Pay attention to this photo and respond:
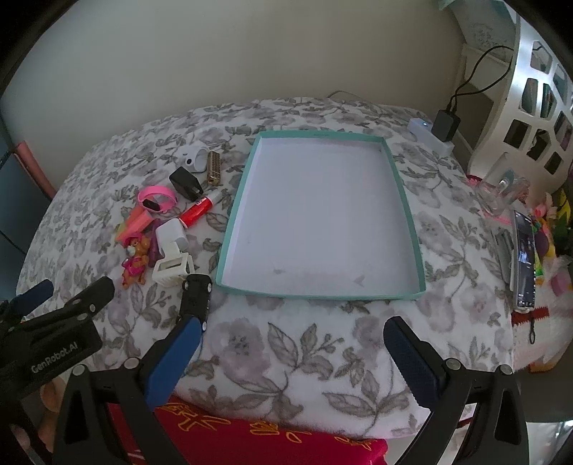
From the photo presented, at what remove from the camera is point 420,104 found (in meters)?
0.467

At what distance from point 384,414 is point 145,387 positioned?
22.5 cm

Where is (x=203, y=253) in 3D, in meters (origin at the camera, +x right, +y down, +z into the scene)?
(-0.116, 0.002, 0.281)

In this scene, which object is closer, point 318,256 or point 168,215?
point 318,256

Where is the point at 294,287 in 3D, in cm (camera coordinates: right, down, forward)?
(0.4, 4.0, 24.9)

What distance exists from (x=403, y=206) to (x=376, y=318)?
16.1 centimetres

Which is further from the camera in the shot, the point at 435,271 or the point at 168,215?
the point at 168,215

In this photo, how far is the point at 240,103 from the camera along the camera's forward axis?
0.505 meters

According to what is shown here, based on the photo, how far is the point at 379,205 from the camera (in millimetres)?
297

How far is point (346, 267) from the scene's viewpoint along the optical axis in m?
0.256

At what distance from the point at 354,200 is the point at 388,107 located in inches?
15.78

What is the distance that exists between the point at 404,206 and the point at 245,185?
0.766 ft

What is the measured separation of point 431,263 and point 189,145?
503mm

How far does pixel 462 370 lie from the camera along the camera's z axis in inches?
2.16

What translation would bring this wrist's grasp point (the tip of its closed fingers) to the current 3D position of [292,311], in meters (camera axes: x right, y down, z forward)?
(0.001, 0.030, 0.108)

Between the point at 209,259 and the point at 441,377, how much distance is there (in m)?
0.275

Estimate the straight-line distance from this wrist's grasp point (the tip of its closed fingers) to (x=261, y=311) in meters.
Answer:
0.120

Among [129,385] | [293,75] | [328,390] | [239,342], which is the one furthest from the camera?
[293,75]

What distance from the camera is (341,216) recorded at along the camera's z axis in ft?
0.953

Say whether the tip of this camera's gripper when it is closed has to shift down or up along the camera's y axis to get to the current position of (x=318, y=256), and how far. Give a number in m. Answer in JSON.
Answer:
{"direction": "up", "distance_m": 0.031}

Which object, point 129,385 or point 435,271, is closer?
point 129,385

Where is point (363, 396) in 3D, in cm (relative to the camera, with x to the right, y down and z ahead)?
(7.6, 15.1, 18.4)

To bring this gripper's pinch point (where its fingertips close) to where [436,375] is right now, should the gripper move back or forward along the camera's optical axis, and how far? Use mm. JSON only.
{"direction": "back", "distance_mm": 72}

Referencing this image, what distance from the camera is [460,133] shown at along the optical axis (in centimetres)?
40.2

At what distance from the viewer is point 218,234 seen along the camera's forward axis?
294mm

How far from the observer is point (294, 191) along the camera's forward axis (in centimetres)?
31.6

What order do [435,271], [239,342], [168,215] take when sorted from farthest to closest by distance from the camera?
[168,215], [435,271], [239,342]
